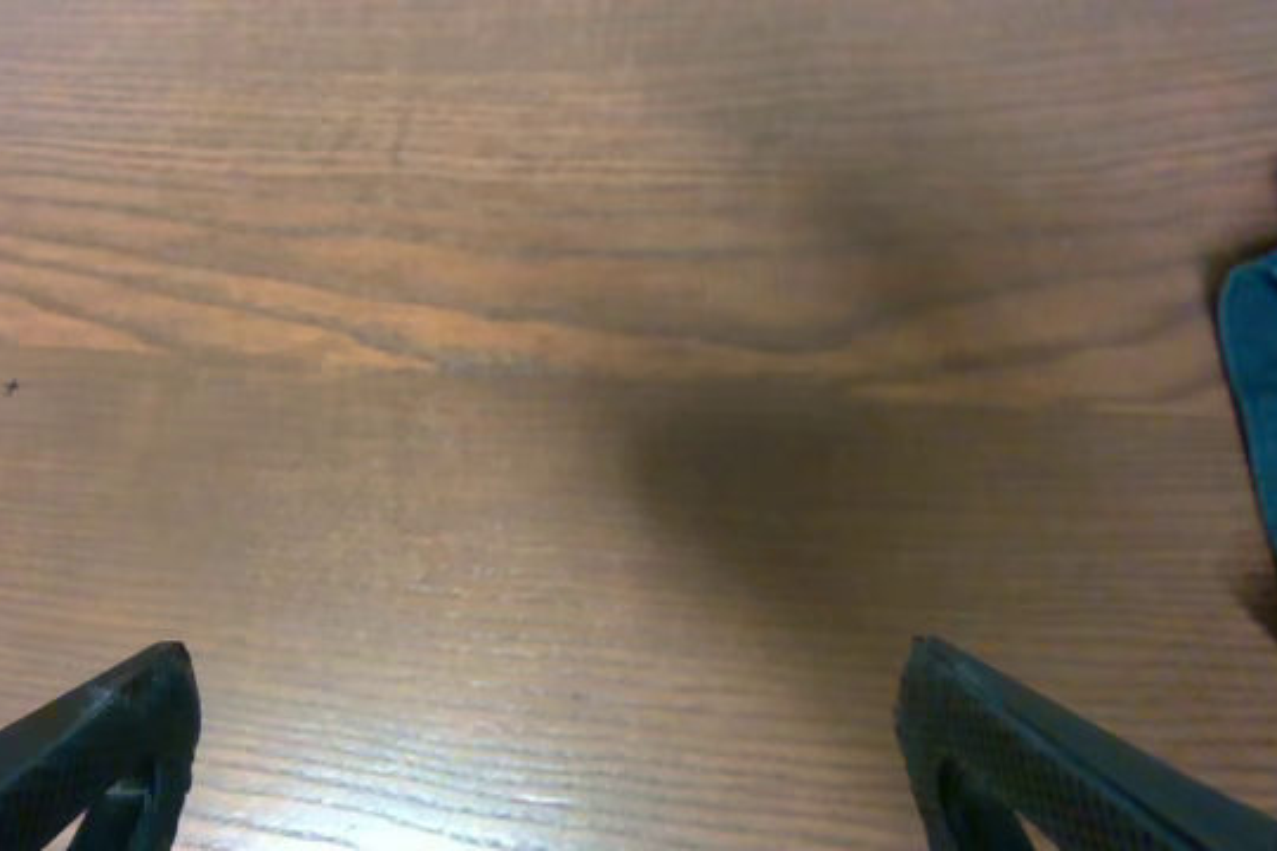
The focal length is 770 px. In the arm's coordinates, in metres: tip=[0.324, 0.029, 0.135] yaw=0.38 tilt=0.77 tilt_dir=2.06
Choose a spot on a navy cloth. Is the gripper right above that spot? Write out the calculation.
Navy cloth: pixel (1261, 317)
Spot straight below the gripper: (593, 697)
Gap right in the image ~ 0.209 m
Gap up in the image ~ 0.114 m
Image right, in the arm's axes = (cos(yaw), sin(yaw)) = (cos(0.38), sin(0.38)) = (0.929, 0.371)
Image up, in the arm's axes = (-sin(yaw), cos(yaw)) = (-0.371, 0.929)
Move = gap right * image right + gap up * image up = 0.209 * (0.929, 0.371) + 0.114 * (-0.371, 0.929) = (0.152, 0.183) m
New position = tip + move = (0.324, 0.029) + (0.152, 0.183) = (0.476, 0.212) m
Length of the move = sqrt(0.152**2 + 0.183**2) = 0.238 m
Lined up (within 0.02 m)? 0.238 >= 0.02, so no
